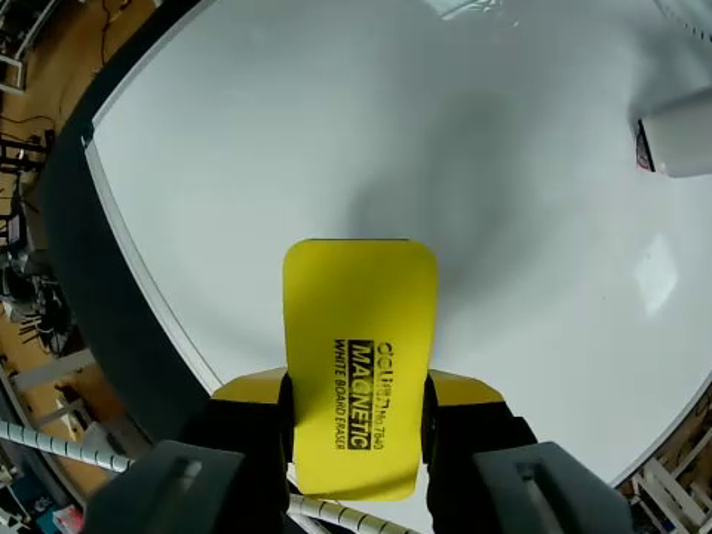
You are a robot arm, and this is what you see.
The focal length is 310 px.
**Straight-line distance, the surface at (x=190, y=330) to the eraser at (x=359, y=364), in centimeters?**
About 15.6 centimeters apart.

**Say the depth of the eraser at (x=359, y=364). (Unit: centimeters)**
Depth: 9.3 centimeters.

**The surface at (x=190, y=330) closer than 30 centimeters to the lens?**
Yes.

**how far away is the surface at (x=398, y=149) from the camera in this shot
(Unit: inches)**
The depth is 6.5 inches.

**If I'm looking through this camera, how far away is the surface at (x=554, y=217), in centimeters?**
The camera is 15.6 centimeters from the surface at (x=554, y=217).

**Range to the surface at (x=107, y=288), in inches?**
Somewhere near 8.1 inches.

